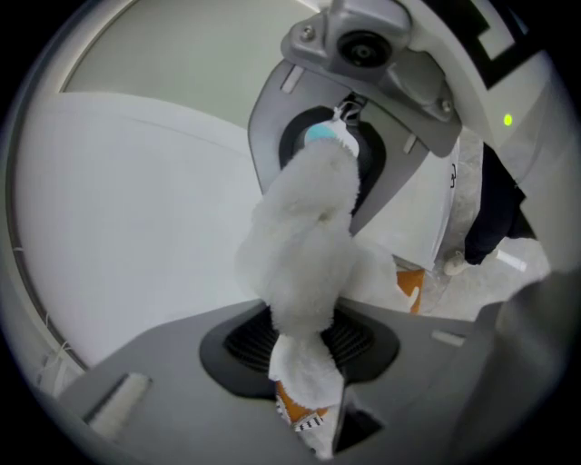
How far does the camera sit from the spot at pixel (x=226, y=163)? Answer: 42.8 cm.
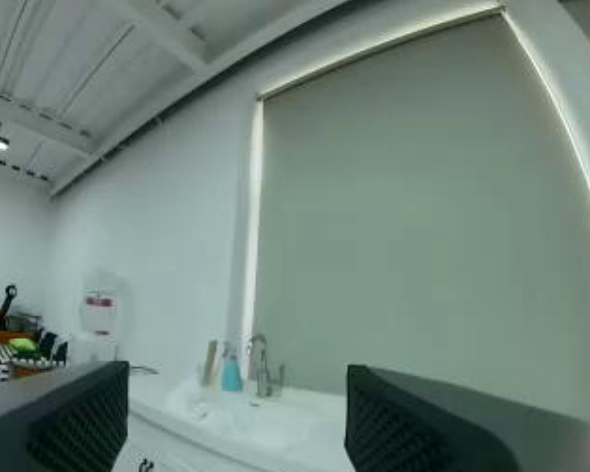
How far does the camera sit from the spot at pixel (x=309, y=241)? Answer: 135.6 cm.
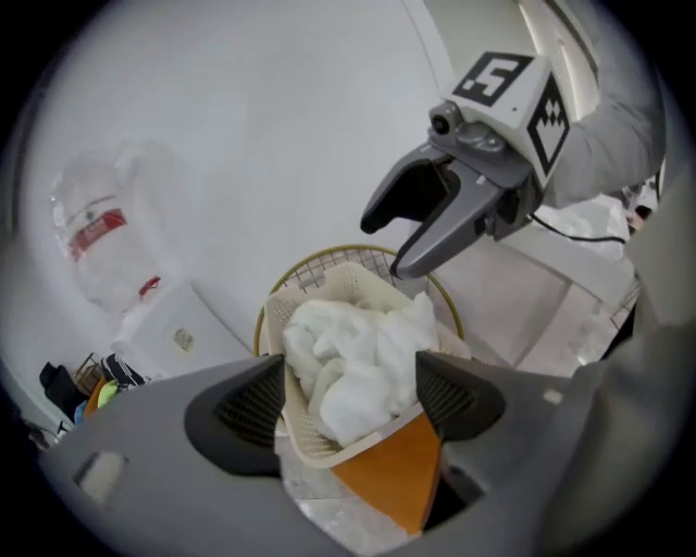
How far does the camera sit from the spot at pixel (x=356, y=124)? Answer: 32.0 cm.
